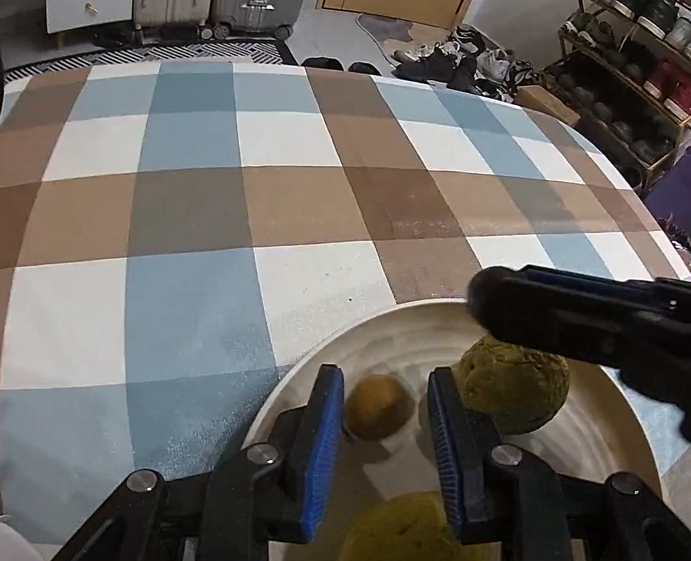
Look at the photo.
Prompt: closer to camera: pixel (170, 435) or pixel (251, 186)?
Response: Pixel (170, 435)

Prompt: Which is closer to the camera if you compare pixel (610, 70) and pixel (443, 197)?
Response: Pixel (443, 197)

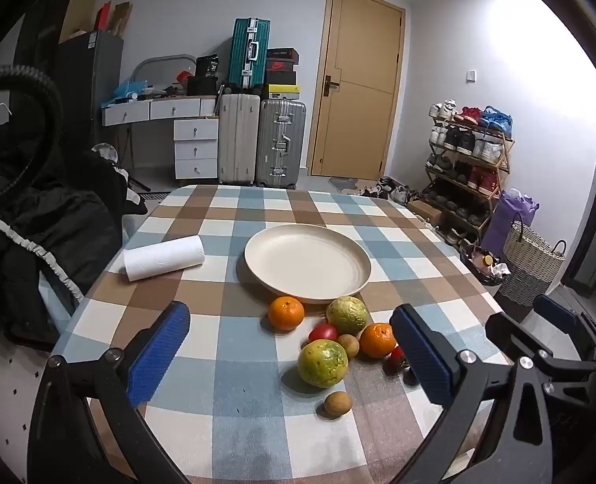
Prompt: closer to camera: pixel (229, 72) or pixel (482, 352)?
Response: Pixel (482, 352)

Prompt: Which is closer to the camera if you compare pixel (443, 169) and pixel (416, 145)?
Response: Pixel (443, 169)

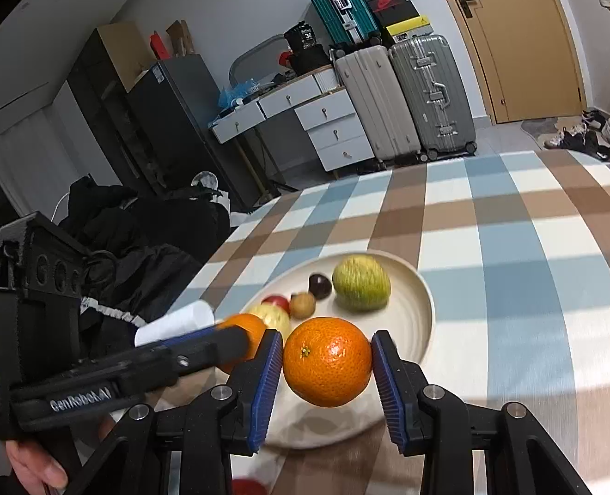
Prompt: closer to camera: pixel (319, 443) or pixel (292, 316)?
Response: Pixel (319, 443)

Prompt: Which is closer to the camera if you compare pixel (523, 196) and pixel (377, 476)?
Response: Pixel (377, 476)

